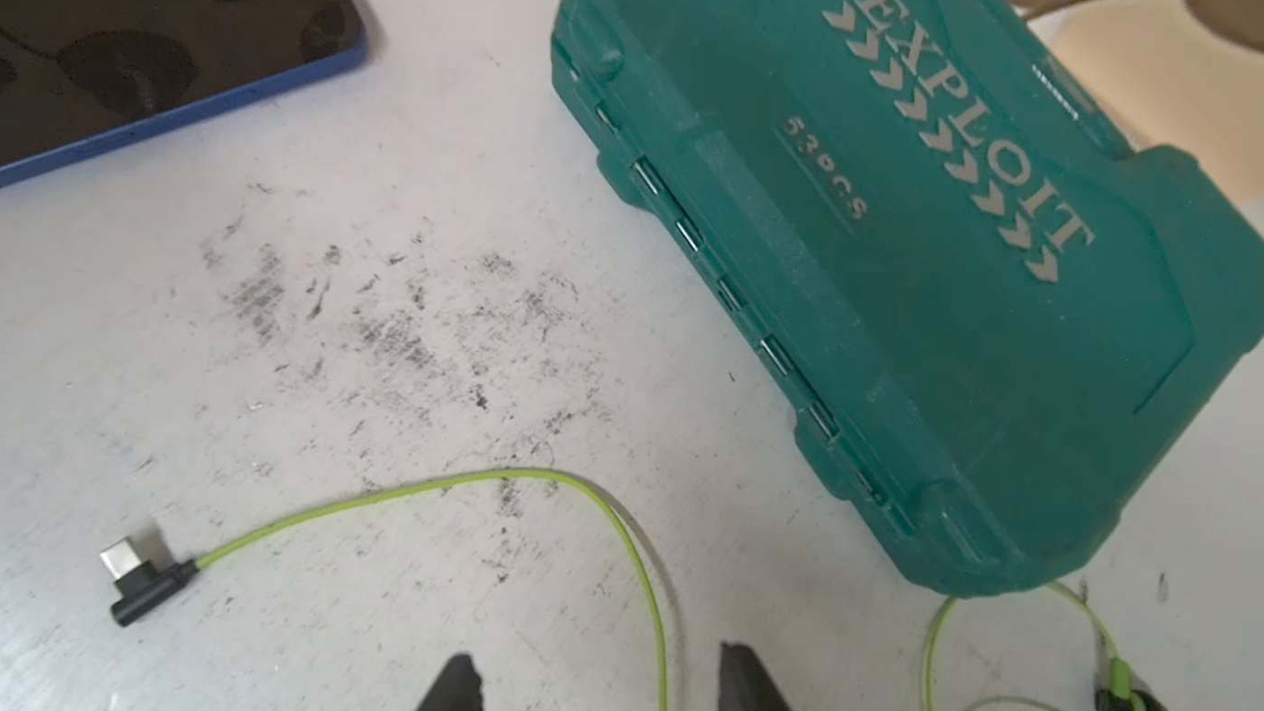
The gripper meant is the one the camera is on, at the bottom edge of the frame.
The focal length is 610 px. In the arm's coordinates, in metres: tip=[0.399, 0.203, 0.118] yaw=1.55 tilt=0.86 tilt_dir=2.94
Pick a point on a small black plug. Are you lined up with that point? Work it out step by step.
Small black plug: at (151, 585)
Where the gripper would land if lowered straight down: (518, 644)
Offset right in the picture ≈ -0.106 m
Offset up in the picture ≈ 0.015 m
Picture right, in the arm's axes = (cos(yaw), sin(yaw)) = (cos(1.55), sin(1.55)) = (0.021, 1.000)
Picture up, in the arm's axes = (-sin(yaw), cos(yaw)) = (-1.000, 0.021)
Move = offset right × picture right + offset up × picture up = -0.106 × (0.021, 1.000) + 0.015 × (-1.000, 0.021) = (-0.017, -0.106) m
New position = tip + move = (0.399, 0.203) + (-0.017, -0.106) = (0.382, 0.097) m
Length of the move = √((-0.017)² + (-0.106)²) = 0.107 m
Lined up (within 0.02 m)? 0.107 ≥ 0.02, so no
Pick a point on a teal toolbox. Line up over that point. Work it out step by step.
Teal toolbox: at (1000, 289)
Where the gripper would land if lowered straight down: (518, 644)
Offset right in the picture ≈ 0.150 m
Offset up in the picture ≈ 0.104 m
Picture right, in the arm's axes = (cos(yaw), sin(yaw)) = (cos(1.55), sin(1.55)) = (0.021, 1.000)
Picture up, in the arm's axes = (-sin(yaw), cos(yaw)) = (-1.000, 0.021)
Move = offset right × picture right + offset up × picture up = 0.150 × (0.021, 1.000) + 0.104 × (-1.000, 0.021) = (-0.101, 0.152) m
New position = tip + move = (0.399, 0.203) + (-0.101, 0.152) = (0.298, 0.355) m
Length of the move = √((-0.101)² + 0.152²) = 0.182 m
Lined up before the move (within 0.02 m)? 0.182 ≥ 0.02, so no
